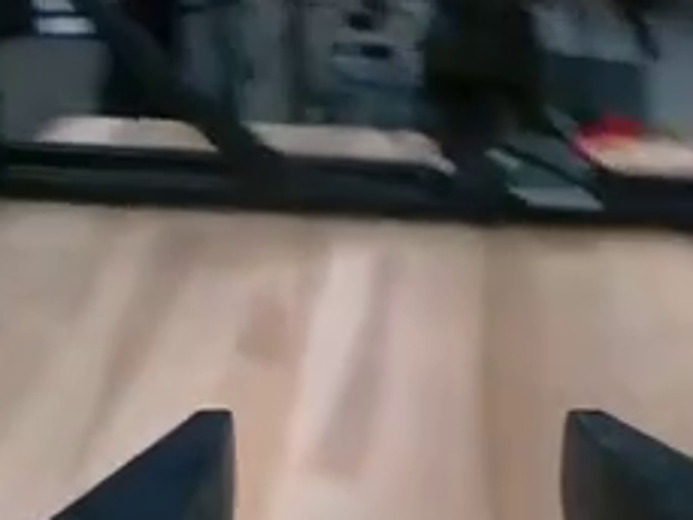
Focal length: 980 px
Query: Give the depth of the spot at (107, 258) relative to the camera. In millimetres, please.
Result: I'd estimate 652 mm.
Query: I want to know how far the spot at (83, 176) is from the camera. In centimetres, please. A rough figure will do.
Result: Depth: 74 cm.
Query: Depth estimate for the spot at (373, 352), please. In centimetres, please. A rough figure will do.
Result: It's roughly 56 cm from the lens.
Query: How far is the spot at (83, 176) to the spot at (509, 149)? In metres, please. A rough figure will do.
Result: It comes to 0.31 m.
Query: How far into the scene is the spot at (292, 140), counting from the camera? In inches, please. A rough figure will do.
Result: Looks like 32 in.
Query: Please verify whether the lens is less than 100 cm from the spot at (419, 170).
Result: Yes.
